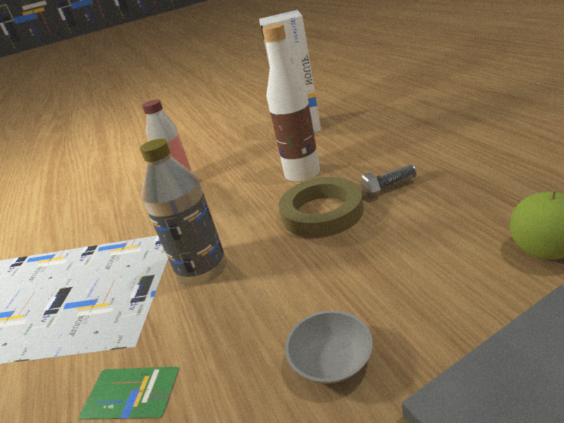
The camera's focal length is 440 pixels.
For the surface at (307, 175) and the card at pixel (130, 393), whose distance to the camera is larger?
the surface at (307, 175)
Give me the depth of the bowl at pixel (328, 346).
41.6 centimetres
Give me the depth of the surface at (304, 159).
68.2 centimetres
Looking at this photo, what's the depth of the bottle at pixel (180, 216)?
48.4 centimetres
please estimate depth for the surface at (559, 254)
43.0 centimetres
Camera-to-surface at (158, 185) range?
47.1 centimetres
Compute the depth of the surface at (504, 393) in camera coordinates.
32.8 centimetres
Is the distance from the camera to the surface at (348, 173) smaller than the distance from the camera to the surface at (303, 242)? Return a boolean.
false
